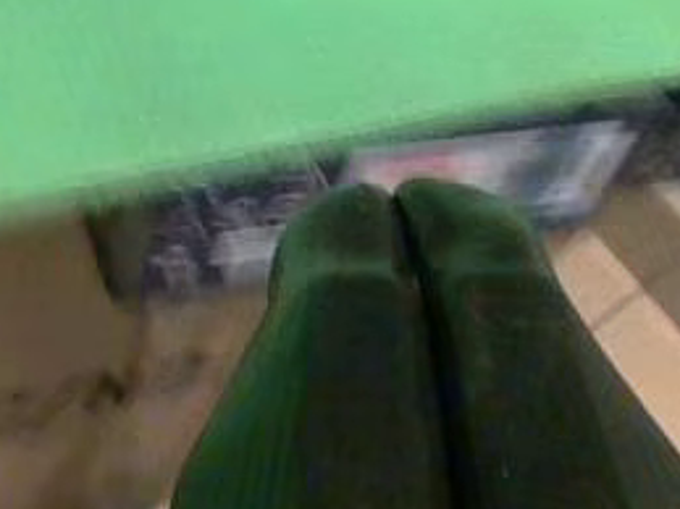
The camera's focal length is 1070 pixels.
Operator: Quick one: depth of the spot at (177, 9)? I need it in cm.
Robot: roughly 23.1 centimeters
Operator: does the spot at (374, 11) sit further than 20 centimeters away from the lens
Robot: yes
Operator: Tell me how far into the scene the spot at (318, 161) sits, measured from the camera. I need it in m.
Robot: roughly 0.228 meters
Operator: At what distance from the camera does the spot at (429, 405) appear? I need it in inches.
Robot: roughly 2.7 inches
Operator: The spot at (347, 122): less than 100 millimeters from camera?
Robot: no
